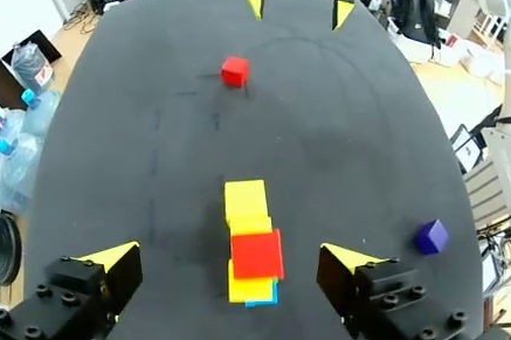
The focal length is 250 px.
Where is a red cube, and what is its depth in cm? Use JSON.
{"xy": [236, 67], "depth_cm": 33.3}
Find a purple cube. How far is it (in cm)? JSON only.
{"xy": [432, 238], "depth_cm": 20.2}
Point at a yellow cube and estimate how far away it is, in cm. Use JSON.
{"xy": [244, 291], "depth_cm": 15.3}
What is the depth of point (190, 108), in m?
0.344
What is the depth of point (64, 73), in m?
1.574
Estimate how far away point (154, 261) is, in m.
0.250
